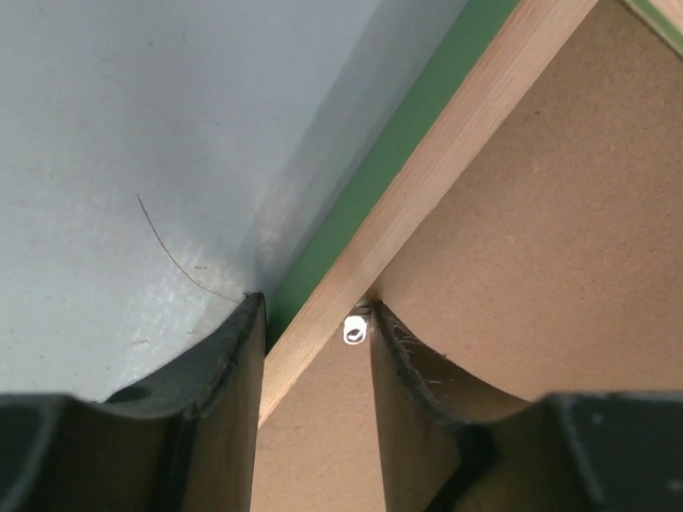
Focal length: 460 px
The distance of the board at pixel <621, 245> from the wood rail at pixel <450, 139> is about 0.09 meters.
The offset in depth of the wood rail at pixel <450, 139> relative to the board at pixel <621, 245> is -0.05 meters.
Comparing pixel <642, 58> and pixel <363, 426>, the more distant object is pixel <363, 426>.
